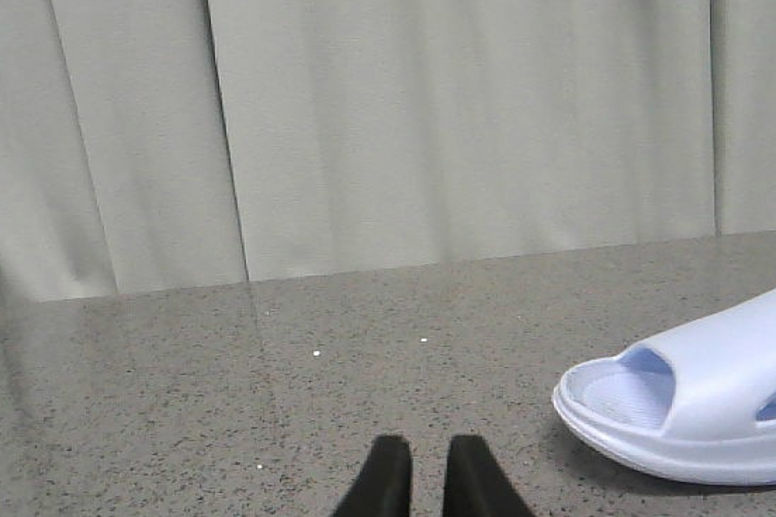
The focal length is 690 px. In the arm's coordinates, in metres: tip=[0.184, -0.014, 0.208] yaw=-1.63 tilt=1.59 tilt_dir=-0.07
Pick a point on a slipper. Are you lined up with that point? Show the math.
Slipper: pixel (737, 401)
Where the gripper would land if lowered straight down: below the picture
Offset right in the picture ~ 0.119 m
Offset up in the picture ~ 0.145 m
Picture right, in the arm's axes = (cos(yaw), sin(yaw)) = (cos(-1.63), sin(-1.63)) = (-0.059, -0.998)
Picture up, in the arm's axes = (-sin(yaw), cos(yaw)) = (0.998, -0.059)
Move = offset right * picture right + offset up * picture up = 0.119 * (-0.059, -0.998) + 0.145 * (0.998, -0.059) = (0.138, -0.127) m
New position = tip + move = (0.184, -0.014) + (0.138, -0.127) = (0.322, -0.141) m
Distance to move = sqrt(0.138**2 + (-0.127)**2) = 0.188 m
Lined up (within 0.02 m)? 0.188 >= 0.02, so no
